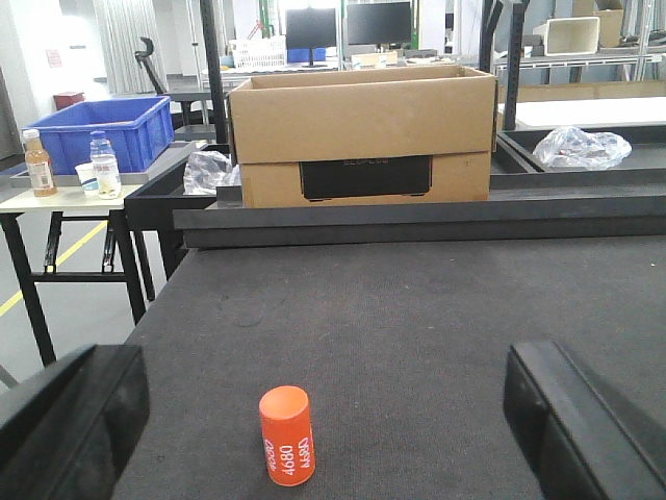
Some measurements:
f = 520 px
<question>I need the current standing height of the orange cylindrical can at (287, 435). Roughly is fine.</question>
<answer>As it sits, the orange cylindrical can at (287, 435) is 8 cm tall.</answer>
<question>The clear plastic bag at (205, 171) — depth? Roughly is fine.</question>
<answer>The camera is separated from the clear plastic bag at (205, 171) by 148 cm.</answer>
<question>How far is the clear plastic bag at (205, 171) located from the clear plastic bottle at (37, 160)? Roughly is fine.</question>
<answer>The clear plastic bottle at (37, 160) lies at a distance from the clear plastic bag at (205, 171) of about 47 cm.</answer>
